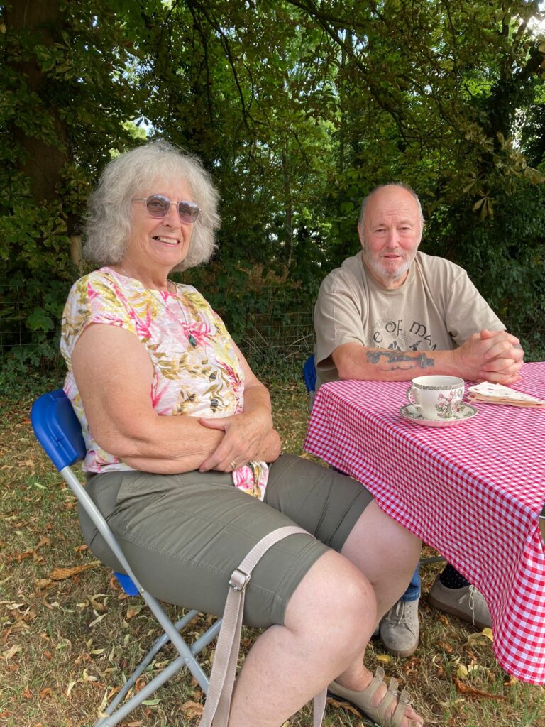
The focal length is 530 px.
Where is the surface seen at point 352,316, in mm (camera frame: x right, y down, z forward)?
(346, -201, 2285)

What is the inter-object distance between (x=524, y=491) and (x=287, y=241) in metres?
5.95

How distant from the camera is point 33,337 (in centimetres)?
572

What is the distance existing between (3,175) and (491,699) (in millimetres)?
5303

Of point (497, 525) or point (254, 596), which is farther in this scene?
point (254, 596)

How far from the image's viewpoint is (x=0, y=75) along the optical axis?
4.45 metres

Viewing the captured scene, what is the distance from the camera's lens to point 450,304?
2.39 m

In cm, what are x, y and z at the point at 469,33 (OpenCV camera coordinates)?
(181, -303, 484)

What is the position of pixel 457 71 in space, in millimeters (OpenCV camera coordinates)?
(1752, -2767, 4996)

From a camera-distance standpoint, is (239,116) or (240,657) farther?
(239,116)

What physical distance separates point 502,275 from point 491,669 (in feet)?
20.0

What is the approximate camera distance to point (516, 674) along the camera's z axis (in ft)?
3.25

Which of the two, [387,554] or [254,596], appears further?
[387,554]

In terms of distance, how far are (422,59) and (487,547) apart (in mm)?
4834

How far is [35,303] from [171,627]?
4.84m

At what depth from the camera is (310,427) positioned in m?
2.02

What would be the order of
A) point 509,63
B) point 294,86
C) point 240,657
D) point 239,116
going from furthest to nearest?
1. point 239,116
2. point 294,86
3. point 509,63
4. point 240,657

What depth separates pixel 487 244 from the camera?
719 centimetres

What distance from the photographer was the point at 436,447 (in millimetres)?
1298

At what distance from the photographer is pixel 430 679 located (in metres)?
1.95

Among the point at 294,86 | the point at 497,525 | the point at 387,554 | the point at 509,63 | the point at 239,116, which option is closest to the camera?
the point at 497,525

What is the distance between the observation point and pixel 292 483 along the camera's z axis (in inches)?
72.6

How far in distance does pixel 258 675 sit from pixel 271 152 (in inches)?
235
